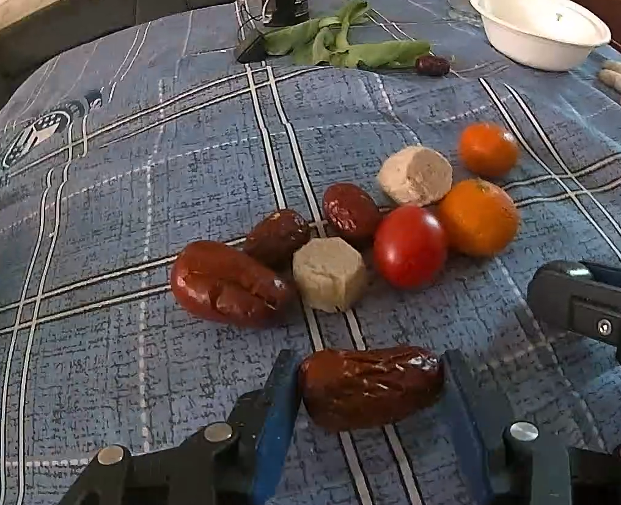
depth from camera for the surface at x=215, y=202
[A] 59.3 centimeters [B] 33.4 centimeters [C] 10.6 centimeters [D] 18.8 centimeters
D
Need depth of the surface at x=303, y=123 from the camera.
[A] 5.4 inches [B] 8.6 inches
B
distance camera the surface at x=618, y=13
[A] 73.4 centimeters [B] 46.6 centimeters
B
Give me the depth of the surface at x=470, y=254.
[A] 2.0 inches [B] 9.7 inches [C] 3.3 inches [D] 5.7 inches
D
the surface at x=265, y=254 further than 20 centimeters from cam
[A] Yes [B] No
B
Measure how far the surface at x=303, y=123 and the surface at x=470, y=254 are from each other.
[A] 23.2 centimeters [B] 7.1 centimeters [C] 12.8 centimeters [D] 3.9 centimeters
C
